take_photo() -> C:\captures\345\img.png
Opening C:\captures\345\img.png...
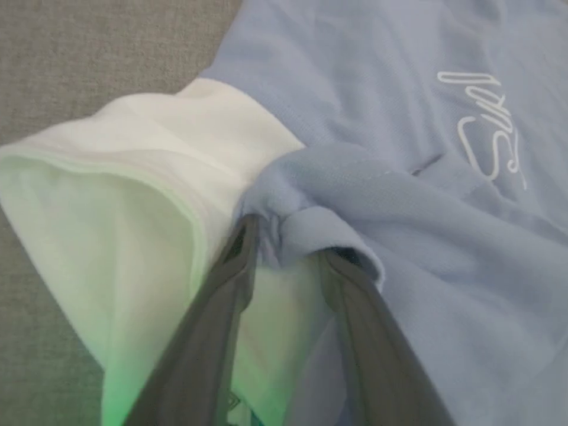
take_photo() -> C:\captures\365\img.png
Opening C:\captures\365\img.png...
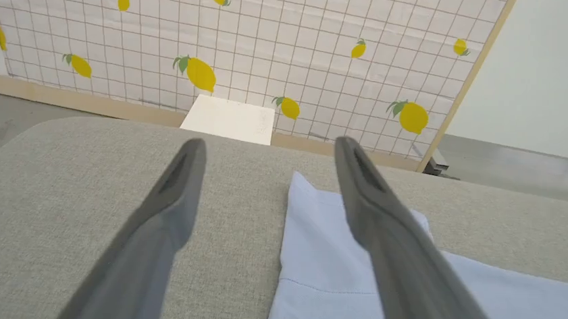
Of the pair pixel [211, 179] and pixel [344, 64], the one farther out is pixel [344, 64].
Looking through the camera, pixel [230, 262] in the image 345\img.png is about 81 millimetres away.
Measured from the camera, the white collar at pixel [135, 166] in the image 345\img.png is 88 millimetres away.
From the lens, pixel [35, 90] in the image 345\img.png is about 100 millimetres away.
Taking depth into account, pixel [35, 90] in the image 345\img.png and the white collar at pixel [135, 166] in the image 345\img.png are 58 millimetres apart.
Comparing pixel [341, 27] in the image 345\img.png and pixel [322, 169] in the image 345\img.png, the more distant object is pixel [341, 27] in the image 345\img.png.
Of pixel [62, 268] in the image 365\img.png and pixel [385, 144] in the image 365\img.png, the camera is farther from pixel [385, 144] in the image 365\img.png.
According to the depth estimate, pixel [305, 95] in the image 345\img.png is 118 millimetres from the camera.
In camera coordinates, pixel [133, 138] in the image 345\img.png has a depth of 94 millimetres.
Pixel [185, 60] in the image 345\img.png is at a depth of 114 millimetres.
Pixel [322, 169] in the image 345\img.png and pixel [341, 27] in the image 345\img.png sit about 79 millimetres from each other.
